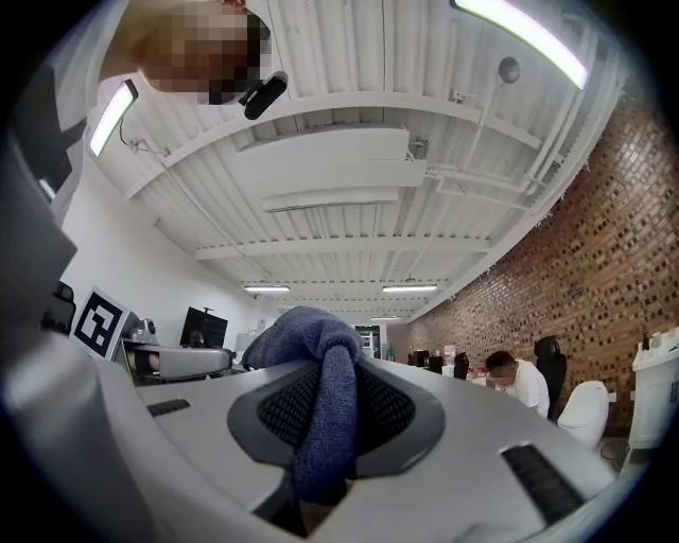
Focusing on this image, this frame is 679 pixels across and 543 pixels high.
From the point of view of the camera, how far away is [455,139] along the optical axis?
3.670ft

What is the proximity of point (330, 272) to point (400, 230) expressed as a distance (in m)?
1.726

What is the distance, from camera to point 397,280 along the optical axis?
3.879 meters

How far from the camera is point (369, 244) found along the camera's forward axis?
247.0 cm

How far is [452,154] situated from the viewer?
126.2 cm

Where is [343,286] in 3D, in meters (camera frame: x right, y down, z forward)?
(0.053, 0.406, 4.000)

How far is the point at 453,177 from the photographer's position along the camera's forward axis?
1.200 meters

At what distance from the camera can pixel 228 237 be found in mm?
2253

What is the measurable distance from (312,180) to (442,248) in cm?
231.6

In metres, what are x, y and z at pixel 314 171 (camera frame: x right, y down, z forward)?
(-0.230, -0.863, 1.242)

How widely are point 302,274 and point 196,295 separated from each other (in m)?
2.257

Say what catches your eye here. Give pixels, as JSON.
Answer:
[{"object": "cloth", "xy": [333, 398]}]

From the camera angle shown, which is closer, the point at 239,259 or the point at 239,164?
the point at 239,164

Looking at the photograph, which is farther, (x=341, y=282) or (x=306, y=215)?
(x=341, y=282)

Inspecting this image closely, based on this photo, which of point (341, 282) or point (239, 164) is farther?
point (341, 282)

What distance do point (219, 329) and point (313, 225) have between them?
2.668 metres

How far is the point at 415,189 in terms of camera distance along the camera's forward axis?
1.686 metres

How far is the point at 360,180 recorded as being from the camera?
1308mm
